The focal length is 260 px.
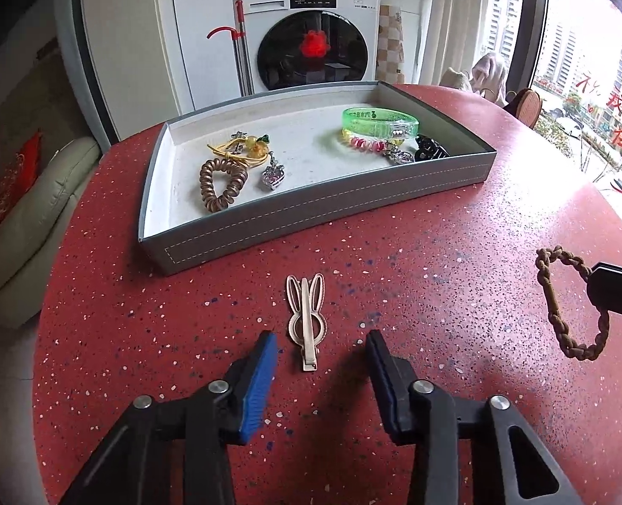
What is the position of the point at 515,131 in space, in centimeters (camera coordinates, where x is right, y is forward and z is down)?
(33.8, 30.7, -21.2)

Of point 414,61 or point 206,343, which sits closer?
point 206,343

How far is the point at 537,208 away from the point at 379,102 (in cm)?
24.7

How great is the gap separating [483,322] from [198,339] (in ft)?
0.531

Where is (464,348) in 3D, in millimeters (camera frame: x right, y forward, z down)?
(82, 116, 51)

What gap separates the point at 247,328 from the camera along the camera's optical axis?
5.18 inches

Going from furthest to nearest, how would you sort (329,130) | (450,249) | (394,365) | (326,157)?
(329,130) > (326,157) > (450,249) > (394,365)

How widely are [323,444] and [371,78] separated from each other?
1360 millimetres

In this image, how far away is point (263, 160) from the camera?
0.719 ft

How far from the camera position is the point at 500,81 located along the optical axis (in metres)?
0.569

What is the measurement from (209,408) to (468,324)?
0.441ft

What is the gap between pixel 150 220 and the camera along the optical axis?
0.151m

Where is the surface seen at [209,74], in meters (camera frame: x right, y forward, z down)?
(-0.441, 0.879, -0.770)

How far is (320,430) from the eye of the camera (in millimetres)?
98

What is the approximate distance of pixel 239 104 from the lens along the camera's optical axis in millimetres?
270

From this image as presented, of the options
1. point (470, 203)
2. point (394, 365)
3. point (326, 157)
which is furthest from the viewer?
point (326, 157)

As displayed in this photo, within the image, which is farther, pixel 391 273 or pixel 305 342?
pixel 391 273

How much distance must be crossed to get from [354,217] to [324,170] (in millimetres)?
56

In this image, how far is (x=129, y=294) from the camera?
0.148m

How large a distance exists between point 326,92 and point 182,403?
347 millimetres

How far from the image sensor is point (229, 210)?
5.33 inches

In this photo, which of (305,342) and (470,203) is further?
(470,203)

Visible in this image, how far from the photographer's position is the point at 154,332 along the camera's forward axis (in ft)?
0.428
